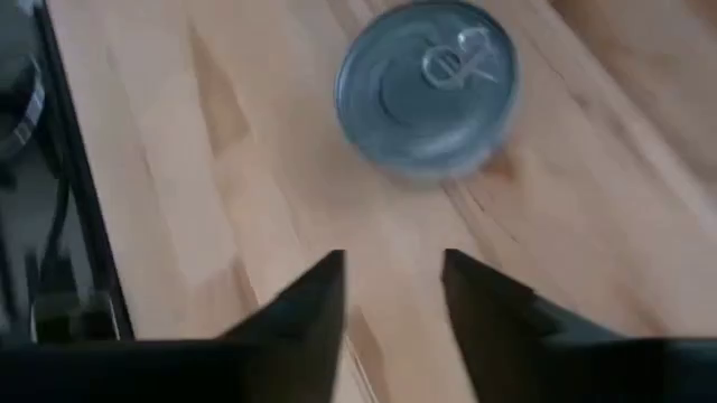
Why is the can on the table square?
It's actually round.
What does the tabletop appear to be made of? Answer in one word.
Wood
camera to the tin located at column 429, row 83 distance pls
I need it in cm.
17.2 cm.
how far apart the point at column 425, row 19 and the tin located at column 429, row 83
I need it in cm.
3.0 cm.
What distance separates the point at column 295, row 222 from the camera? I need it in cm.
21.6 cm.
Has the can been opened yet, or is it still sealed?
The can looks still sealed, with its pull tab lying flat on the lid.
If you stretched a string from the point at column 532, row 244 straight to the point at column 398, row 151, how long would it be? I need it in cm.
7.9 cm.
